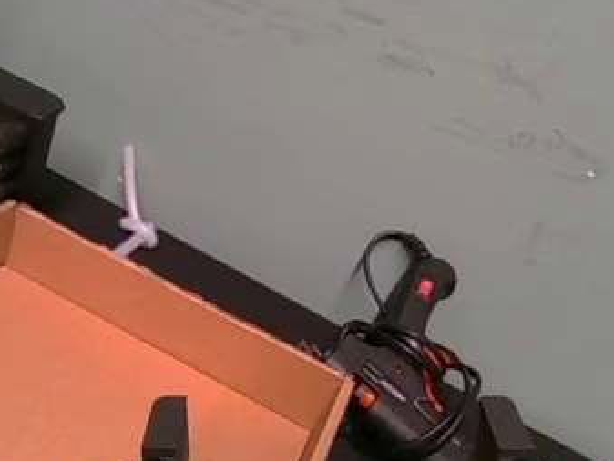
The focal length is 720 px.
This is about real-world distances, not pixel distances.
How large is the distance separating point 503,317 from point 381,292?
0.241 ft

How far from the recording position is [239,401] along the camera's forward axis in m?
0.36

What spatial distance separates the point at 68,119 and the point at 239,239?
139 millimetres

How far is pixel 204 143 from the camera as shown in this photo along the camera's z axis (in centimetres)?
44.2

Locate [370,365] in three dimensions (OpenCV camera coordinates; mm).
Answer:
(32, 68, 367)

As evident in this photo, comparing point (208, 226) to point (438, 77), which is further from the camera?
point (208, 226)

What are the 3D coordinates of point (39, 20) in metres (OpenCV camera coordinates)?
(-0.170, -0.133, 0.450)

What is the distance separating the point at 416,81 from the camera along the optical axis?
0.39 metres

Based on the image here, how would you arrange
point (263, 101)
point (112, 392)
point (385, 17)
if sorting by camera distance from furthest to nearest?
point (263, 101) > point (385, 17) > point (112, 392)

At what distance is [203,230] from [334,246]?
0.290ft

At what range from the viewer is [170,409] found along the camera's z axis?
6.97 inches

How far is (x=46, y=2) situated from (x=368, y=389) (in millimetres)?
305

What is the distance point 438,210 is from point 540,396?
0.13 meters

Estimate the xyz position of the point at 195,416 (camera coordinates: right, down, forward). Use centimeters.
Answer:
(-5.3, 8.9, 34.6)

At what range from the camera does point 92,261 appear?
368 millimetres

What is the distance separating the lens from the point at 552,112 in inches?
14.51

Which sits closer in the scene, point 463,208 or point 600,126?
point 600,126

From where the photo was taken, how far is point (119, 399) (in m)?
0.34

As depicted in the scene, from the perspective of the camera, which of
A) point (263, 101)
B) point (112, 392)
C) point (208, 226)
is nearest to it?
point (112, 392)

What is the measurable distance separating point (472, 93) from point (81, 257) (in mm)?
222

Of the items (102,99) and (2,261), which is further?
(102,99)

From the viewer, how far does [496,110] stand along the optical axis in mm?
377

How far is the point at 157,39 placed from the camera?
0.43 metres
